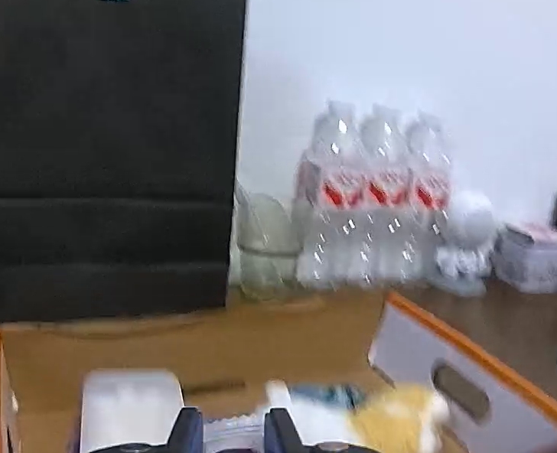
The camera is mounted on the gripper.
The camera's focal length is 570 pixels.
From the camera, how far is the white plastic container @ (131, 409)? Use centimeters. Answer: 31.9
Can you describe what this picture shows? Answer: An open cardboard box with a white object and a yellow-and-white soft item inside sits in front of a dark surface holding three clear bottles, with a large black object on the left and a pale wall behind.
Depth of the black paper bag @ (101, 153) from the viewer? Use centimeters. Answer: 49.6
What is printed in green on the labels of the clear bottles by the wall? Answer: The printing that stands out on those labels is red, not green.
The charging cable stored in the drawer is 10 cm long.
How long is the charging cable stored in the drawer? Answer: The charging cable is 10 cm long.
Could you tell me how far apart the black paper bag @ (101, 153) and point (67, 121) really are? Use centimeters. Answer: 4.3
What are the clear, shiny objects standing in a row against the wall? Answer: Plastic bottles
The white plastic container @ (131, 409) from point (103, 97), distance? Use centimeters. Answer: 28.9
